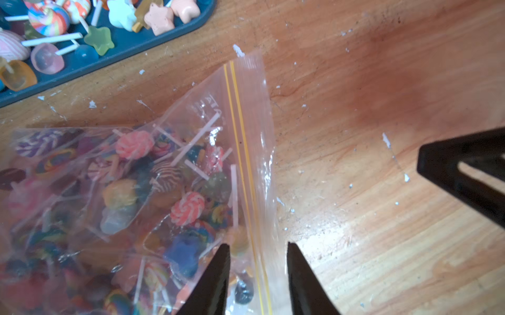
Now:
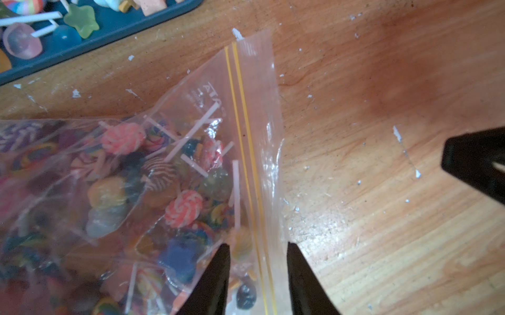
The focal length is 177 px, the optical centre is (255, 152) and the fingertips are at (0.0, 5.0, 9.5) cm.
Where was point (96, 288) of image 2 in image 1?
[108, 280]
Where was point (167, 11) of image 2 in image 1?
[174, 31]
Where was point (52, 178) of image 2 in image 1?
[71, 180]
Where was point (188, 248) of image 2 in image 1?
[191, 245]
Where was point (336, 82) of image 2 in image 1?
[328, 92]
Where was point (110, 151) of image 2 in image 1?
[123, 156]
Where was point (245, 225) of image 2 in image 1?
[242, 225]
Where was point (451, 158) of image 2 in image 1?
[424, 163]
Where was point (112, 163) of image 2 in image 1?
[125, 167]
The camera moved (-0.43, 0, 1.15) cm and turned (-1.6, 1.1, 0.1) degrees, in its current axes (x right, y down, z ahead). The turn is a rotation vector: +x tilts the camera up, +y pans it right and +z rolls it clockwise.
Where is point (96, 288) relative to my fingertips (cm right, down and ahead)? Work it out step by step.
In image 1: (108, 280)
Lens distortion: small
Without the rotation = (108, 280) rotated by (1.6, -1.1, -0.1) degrees = (105, 275)
Parallax in y = 275 − 288 = -13 px
Pixels from centre = 275 − 152 = 123 px
Depth = (focal length × move down − pixels from centre × move ahead) / parallax = (177 × 0 − 123 × 1.15) / (-13) = (0 − 141.45) / (-13) = -141.45 / (-13) = 10.9 cm
Right of the camera ≈ -9.8 cm
Down from the camera ≈ 7.9 cm
Offset = (right, down, depth) − fingertips = (-9.8, 7.9, 10.9) − (0.0, 5.0, 9.5) = (-9.8, 2.9, 1.4) cm
Between the fingers? no
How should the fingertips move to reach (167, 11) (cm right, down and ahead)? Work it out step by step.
In image 1: (174, 31)
Lens distortion: small
Without the rotation = (174, 31) rotated by (1.6, -1.1, -0.1) degrees = (168, 23)
Parallax in y = 23 − 11 = 12 px
Pixels from centre = 23 − 152 = -129 px
Depth = (focal length × move down − pixels from centre × move ahead) / parallax = (177 × 0 − (-129) × 1.15) / 12 = (0 − (-148.35)) / 12 = 148.35 / 12 = 12.4 cm
Right of the camera ≈ -6.3 cm
Down from the camera ≈ -9.3 cm
Offset = (right, down, depth) − fingertips = (-6.3, -9.3, 12.4) − (0.0, 5.0, 9.5) = (-6.3, -14.3, 2.9) cm
Between the fingers? no
